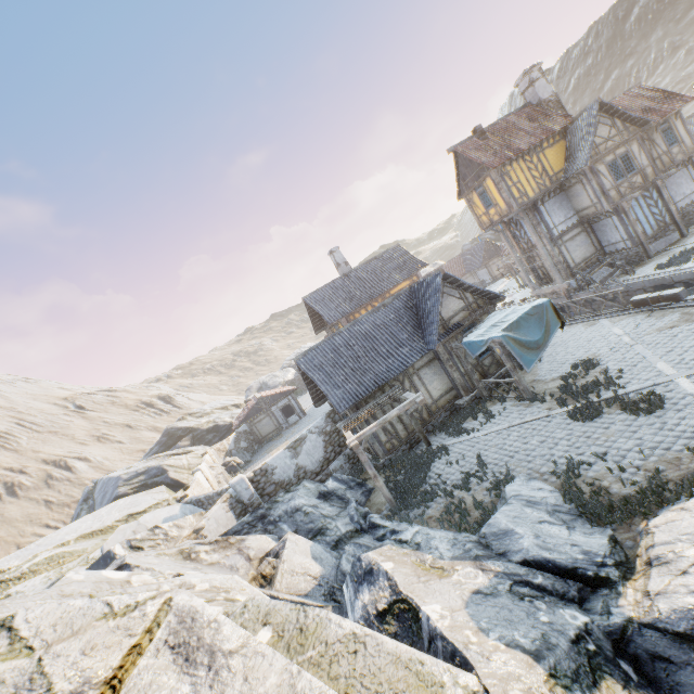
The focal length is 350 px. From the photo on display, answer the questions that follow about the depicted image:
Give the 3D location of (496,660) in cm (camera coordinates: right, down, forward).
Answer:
(191, 402, 444)

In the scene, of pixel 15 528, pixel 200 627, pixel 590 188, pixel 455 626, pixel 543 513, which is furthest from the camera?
pixel 15 528

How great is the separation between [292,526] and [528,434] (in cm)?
888

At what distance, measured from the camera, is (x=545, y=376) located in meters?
15.2

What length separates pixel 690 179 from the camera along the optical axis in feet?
77.6

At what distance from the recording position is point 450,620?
5.27 meters

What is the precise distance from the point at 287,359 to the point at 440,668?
220ft

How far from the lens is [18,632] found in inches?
138

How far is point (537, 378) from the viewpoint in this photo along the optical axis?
15516 mm

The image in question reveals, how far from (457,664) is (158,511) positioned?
56.1 ft

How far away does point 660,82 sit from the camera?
79625mm

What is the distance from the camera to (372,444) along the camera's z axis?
1586cm

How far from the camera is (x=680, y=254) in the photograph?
18.9 m

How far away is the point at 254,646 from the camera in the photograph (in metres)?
3.72

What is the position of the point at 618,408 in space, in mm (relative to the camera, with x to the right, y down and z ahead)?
(8415, 1898, 10750)

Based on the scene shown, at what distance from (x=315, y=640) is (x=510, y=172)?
84.5 feet

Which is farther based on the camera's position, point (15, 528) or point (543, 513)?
point (15, 528)

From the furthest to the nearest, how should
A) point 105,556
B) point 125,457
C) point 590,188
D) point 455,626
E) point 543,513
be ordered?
point 125,457
point 590,188
point 105,556
point 543,513
point 455,626

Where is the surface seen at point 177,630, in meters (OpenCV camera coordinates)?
(-1.83, 3.07, 3.75)

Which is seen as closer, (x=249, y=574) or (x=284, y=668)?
(x=284, y=668)

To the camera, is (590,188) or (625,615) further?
(590,188)

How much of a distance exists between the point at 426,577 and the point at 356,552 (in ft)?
15.0

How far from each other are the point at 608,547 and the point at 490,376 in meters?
11.1
